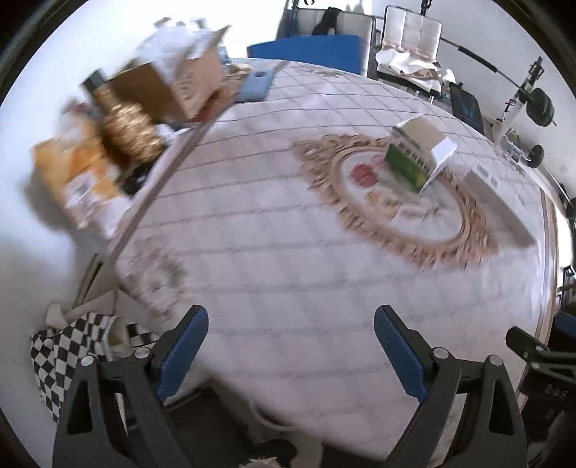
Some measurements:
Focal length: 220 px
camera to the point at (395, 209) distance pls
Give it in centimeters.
27.9 centimeters
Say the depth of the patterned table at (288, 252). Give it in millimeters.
276 millimeters
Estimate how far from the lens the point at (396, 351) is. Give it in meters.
0.088 meters
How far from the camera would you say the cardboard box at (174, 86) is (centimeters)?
26.0 centimeters
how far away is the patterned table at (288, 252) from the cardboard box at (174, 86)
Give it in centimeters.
33.1 centimeters
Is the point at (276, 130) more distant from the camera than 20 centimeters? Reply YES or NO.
YES
